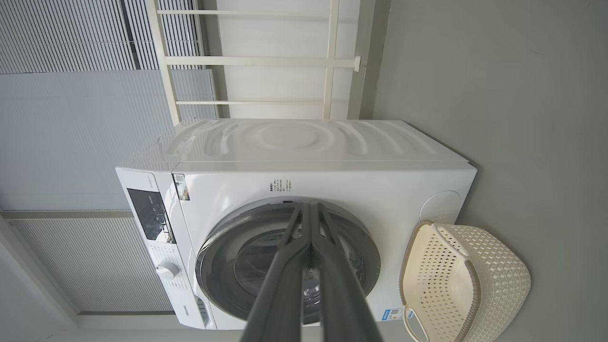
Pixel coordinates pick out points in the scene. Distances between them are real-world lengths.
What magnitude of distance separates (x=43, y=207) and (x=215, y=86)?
55.97 inches

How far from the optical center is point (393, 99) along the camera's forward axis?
3.034 feet

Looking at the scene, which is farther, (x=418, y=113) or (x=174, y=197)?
(x=418, y=113)

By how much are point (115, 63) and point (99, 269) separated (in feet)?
4.939

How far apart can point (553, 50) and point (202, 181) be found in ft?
2.114

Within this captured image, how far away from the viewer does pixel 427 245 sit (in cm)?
56.2

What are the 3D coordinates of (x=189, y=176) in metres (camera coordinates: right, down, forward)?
(-0.225, 0.014, 0.463)

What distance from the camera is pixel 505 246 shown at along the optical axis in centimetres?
42.4

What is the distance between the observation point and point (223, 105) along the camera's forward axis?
3.803 ft

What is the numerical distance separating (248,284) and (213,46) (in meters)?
1.016

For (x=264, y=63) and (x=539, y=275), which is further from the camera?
(x=264, y=63)

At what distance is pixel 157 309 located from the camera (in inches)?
75.67

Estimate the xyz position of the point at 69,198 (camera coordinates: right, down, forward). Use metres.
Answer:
(-1.446, 0.175, 1.390)

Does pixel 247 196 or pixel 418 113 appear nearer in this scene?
pixel 247 196

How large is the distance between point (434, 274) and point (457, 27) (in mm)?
622

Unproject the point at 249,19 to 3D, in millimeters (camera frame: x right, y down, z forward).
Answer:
(-241, -667, 1026)

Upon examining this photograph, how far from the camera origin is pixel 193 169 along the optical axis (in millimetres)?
470

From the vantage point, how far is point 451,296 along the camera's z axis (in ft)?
1.889

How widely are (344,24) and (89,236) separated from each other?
2.036 meters

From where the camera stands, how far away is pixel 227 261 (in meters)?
0.551

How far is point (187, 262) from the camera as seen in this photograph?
1.883ft

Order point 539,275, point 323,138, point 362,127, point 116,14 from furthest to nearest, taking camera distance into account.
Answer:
point 116,14 → point 362,127 → point 323,138 → point 539,275

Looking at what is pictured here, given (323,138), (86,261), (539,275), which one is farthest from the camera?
(86,261)
